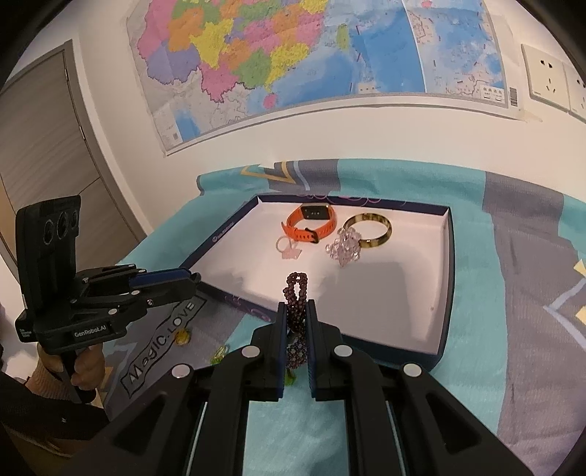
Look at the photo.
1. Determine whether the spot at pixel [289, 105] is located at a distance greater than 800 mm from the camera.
no
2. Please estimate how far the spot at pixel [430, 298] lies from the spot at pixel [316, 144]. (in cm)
32.8 cm
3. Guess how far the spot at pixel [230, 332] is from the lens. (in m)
0.212 m
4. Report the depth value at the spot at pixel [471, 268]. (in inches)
7.1 in
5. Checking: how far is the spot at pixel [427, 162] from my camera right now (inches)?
11.4 in
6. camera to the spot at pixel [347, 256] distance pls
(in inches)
9.3 in
